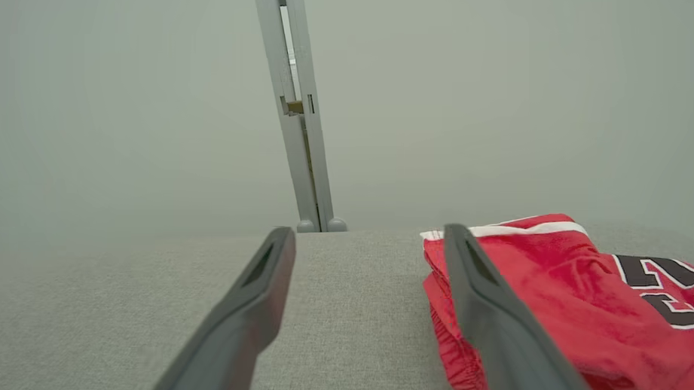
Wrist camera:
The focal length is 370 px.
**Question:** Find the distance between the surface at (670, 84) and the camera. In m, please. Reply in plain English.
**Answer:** Somewhere near 0.599 m.

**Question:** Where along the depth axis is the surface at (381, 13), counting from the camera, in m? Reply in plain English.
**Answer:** The surface at (381, 13) sits about 0.630 m away.

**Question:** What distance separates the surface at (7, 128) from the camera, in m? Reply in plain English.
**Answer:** Approximately 0.833 m.

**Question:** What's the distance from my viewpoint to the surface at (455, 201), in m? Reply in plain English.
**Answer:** That's 0.745 m.

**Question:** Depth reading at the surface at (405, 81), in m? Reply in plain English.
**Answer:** It's about 0.667 m away.

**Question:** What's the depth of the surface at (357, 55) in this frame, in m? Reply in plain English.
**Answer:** Roughly 0.663 m.

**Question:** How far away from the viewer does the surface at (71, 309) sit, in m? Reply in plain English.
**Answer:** It's roughly 0.390 m from the lens.

